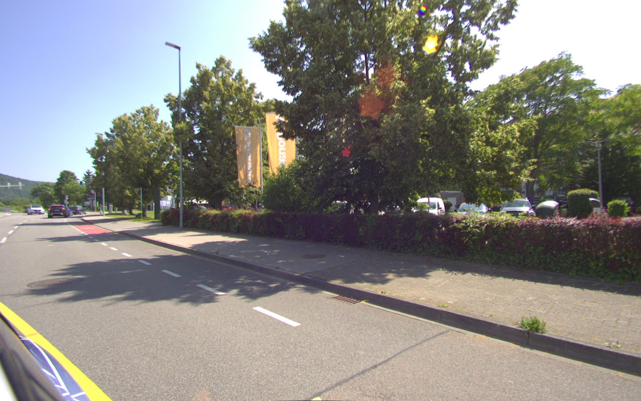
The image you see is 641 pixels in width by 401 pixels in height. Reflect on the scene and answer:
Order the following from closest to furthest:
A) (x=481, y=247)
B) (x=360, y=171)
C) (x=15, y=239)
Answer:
(x=481, y=247) → (x=360, y=171) → (x=15, y=239)

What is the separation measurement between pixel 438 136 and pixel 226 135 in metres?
12.1

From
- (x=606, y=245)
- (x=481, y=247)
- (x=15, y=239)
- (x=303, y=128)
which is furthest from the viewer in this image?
(x=15, y=239)

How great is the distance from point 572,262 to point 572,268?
10 centimetres

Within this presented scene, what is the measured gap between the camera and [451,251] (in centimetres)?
750

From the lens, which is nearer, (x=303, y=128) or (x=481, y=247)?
(x=481, y=247)

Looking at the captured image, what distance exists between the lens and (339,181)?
10.4 metres

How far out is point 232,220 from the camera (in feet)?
48.9

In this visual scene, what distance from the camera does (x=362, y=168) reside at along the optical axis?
1117cm

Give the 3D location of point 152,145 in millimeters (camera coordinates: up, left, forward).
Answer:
(5037, 15761, 32266)

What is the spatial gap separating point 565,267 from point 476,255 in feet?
5.08

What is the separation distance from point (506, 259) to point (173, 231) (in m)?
15.3

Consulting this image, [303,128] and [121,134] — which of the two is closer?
[303,128]

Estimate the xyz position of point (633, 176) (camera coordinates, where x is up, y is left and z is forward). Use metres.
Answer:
(1.91, -27.88, 29.17)

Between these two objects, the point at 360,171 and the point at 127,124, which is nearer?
the point at 360,171

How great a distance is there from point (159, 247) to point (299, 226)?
16.6 feet

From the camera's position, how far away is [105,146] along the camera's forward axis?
102 ft

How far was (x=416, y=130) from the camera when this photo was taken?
26.6 feet

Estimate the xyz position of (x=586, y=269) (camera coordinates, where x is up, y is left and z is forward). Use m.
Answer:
(-1.18, -4.65, 5.72)

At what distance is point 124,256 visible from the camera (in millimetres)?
9624

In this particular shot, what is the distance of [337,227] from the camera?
32.6 feet

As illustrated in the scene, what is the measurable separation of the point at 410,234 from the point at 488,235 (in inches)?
71.2

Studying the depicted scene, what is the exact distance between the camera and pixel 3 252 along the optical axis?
11.1 meters
